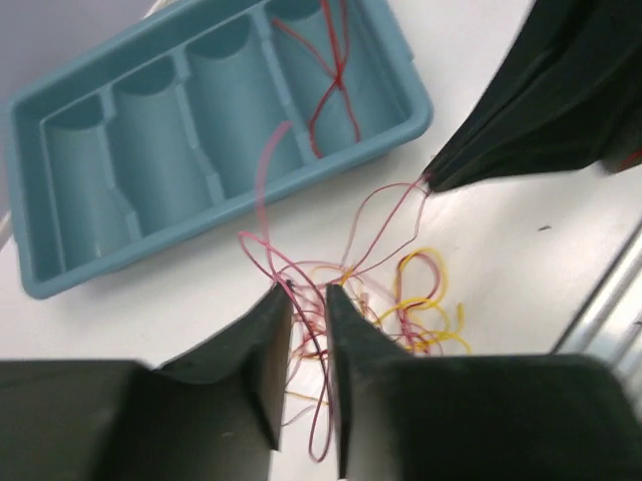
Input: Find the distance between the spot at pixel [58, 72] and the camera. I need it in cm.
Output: 51.6 centimetres, roughly.
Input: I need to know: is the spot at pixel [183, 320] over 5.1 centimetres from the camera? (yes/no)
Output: yes
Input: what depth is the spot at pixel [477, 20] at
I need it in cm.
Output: About 47.9 centimetres.
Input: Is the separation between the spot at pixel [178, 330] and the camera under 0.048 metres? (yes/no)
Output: no
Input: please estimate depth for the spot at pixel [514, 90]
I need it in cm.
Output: Roughly 16.5 centimetres from the viewpoint.
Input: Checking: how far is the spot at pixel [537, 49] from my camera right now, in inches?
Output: I'd say 6.1 inches.
